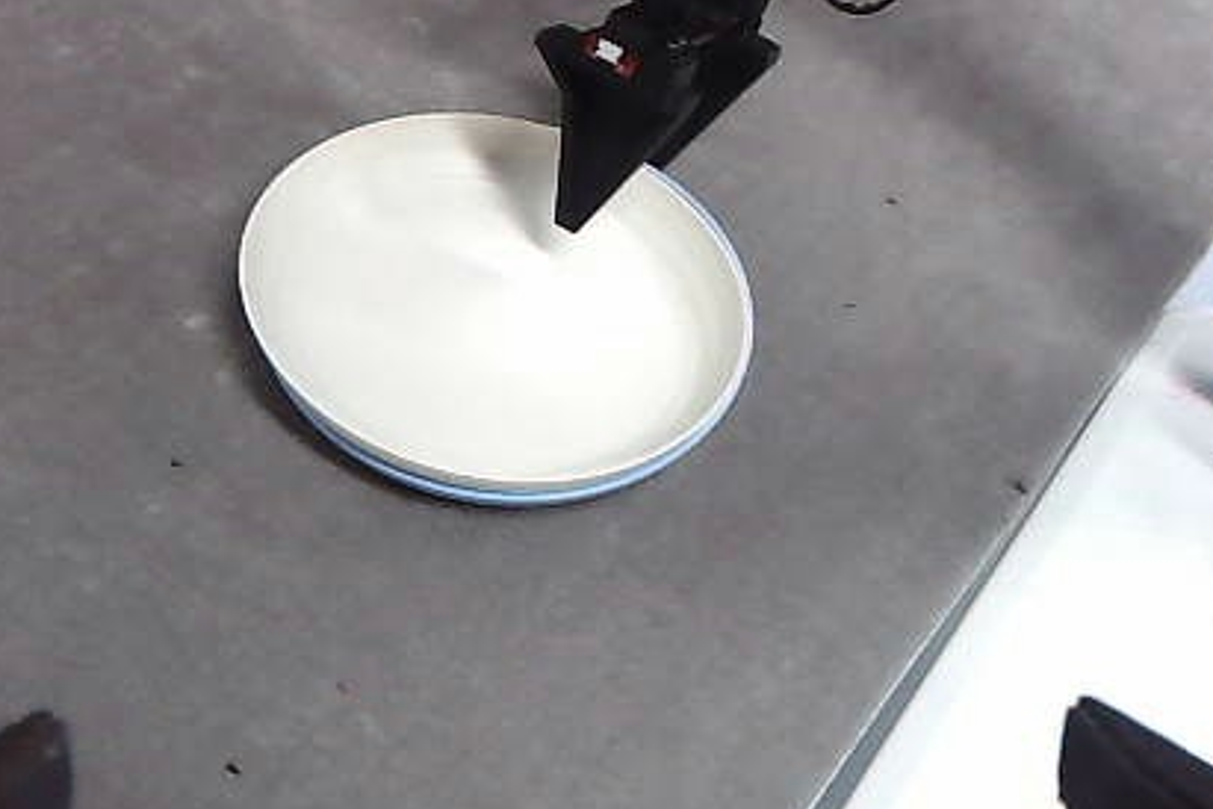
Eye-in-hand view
Is the white plate at (473, 346) more than 40 cm wide, edge to edge?
Answer: no
